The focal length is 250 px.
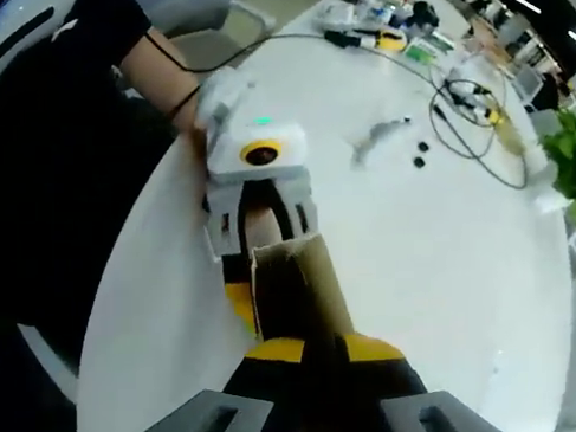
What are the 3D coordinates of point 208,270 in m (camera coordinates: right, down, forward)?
(-0.085, 0.056, 0.253)

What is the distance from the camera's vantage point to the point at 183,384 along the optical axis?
0.20 m

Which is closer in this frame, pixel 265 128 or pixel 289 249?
pixel 289 249

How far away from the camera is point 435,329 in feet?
0.92

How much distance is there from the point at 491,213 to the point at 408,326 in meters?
0.32

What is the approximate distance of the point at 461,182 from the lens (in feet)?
1.30

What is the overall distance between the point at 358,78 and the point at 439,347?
0.49 meters

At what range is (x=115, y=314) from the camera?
21.2 cm

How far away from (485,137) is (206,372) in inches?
30.13

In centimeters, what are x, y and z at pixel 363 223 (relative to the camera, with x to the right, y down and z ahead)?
(9.7, 0.9, 31.5)

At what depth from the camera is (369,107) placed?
405 mm

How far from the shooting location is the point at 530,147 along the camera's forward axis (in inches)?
23.93

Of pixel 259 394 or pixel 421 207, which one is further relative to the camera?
pixel 421 207

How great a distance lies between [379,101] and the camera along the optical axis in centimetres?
41.9

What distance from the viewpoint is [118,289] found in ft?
0.73

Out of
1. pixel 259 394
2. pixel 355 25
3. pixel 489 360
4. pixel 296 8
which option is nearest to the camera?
pixel 259 394

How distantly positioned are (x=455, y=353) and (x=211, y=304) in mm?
345
